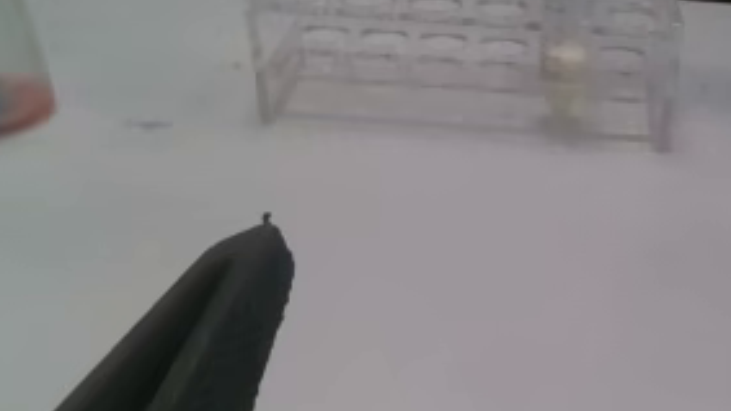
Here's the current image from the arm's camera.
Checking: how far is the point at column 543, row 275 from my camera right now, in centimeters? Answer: About 38.2 centimeters from the camera.
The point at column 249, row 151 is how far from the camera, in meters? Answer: Close to 0.490 meters.
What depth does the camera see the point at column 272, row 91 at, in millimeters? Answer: 517 millimeters or so.
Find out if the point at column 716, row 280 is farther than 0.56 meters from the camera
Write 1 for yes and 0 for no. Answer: 0
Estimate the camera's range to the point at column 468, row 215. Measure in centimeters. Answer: Maybe 42.5 centimeters.
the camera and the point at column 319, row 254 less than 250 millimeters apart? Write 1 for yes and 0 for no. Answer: 0
